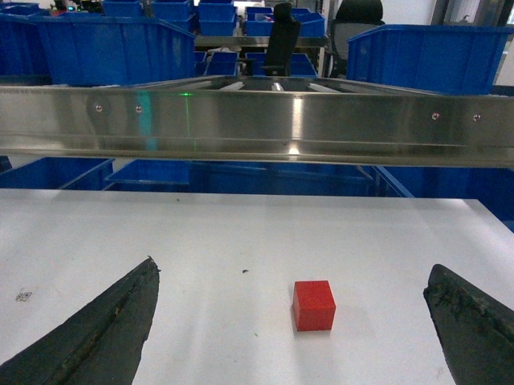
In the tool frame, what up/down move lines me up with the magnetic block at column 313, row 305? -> Down 17.1 centimeters.
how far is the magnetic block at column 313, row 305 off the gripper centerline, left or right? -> Right 3.5 centimeters.
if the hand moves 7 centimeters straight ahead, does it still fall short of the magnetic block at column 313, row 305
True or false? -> True.
